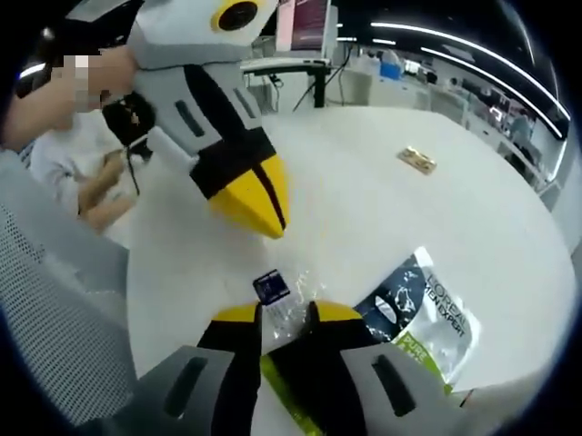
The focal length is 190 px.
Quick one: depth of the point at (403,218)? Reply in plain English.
The range from the camera to the point at (403,218) is 7 inches.
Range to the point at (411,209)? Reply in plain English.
Along the camera's viewing axis, the point at (411,209) is 7 inches out.
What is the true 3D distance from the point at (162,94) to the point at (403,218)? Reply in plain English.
The Euclidean distance from the point at (162,94) to the point at (403,218) measures 9 inches.
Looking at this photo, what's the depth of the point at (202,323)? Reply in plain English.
The distance from the camera to the point at (202,323) is 4 inches.
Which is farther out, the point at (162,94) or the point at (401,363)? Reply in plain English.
Measured from the camera, the farther of the point at (162,94) and the point at (401,363) is the point at (162,94).
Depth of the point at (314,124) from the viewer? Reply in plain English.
The point at (314,124) sits 14 inches from the camera.
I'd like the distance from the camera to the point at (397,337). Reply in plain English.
The distance between the lens and the point at (397,337) is 4 inches.
